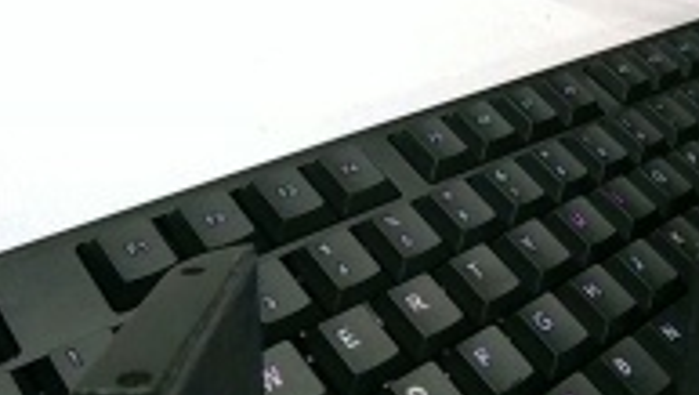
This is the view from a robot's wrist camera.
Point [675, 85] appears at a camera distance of 26.7 cm.
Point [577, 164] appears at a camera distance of 21.7 cm.
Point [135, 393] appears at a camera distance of 7.0 cm.
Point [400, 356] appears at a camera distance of 16.4 cm.
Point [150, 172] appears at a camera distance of 21.5 cm.
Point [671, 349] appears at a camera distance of 17.9 cm.
